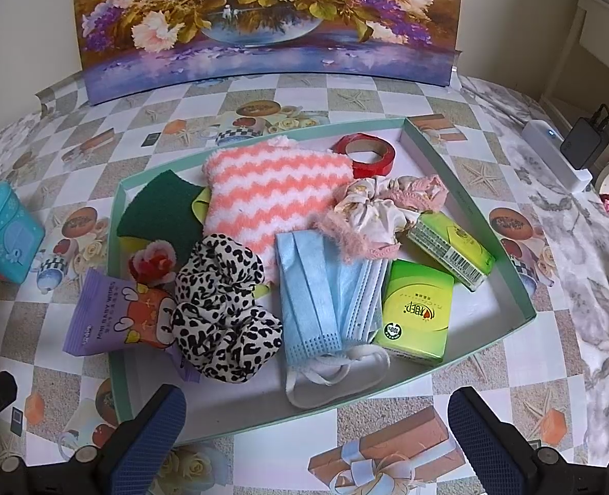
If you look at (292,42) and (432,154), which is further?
(292,42)

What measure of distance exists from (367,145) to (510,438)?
0.285 m

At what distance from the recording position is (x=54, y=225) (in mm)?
276

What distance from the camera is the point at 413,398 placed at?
7.16 inches

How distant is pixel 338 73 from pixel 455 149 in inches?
8.18

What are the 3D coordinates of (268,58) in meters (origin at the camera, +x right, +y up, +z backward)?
(-0.053, 0.277, -0.397)

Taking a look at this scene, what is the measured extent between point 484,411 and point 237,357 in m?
0.131

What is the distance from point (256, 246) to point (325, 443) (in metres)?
0.134

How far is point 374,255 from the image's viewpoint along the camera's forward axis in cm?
18.7

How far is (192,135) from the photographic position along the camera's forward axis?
334 mm

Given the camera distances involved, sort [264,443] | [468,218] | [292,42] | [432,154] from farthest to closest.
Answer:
[292,42]
[432,154]
[468,218]
[264,443]

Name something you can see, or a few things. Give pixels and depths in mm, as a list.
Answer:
- shallow mint-green tray (521,310): 194 mm
- leopard scrunchie (225,308): 184 mm
- pink floral scrunchie (375,210): 195 mm
- power strip (555,156): 305 mm
- green sponge (156,215): 229 mm
- orange-and-white striped cloth (274,189): 206 mm

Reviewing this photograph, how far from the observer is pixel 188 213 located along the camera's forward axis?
0.228 m

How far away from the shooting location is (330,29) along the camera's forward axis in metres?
0.367

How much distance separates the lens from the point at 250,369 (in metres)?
0.166

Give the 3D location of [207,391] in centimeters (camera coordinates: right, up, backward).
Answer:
(-6.5, -9.2, -18.4)

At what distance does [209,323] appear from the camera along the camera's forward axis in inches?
6.89

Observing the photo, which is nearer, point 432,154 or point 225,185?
point 225,185
